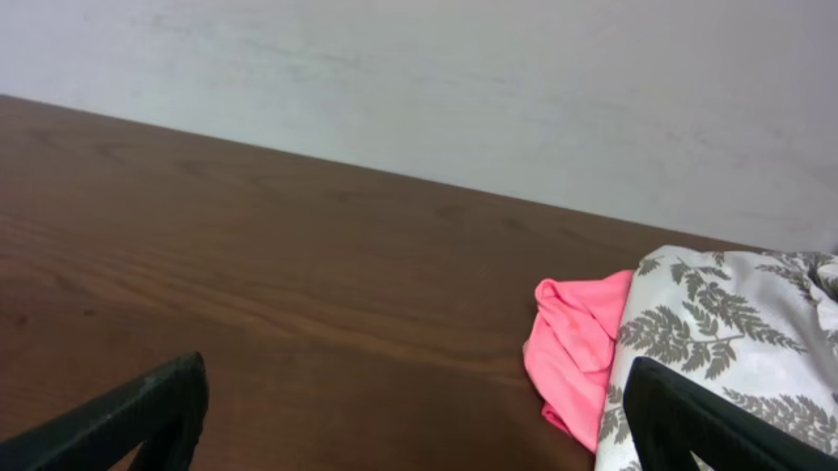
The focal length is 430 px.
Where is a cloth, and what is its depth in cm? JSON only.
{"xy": [568, 348], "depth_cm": 31.8}
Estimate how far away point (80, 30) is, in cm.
57.2
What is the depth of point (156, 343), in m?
0.30
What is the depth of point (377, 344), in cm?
33.4
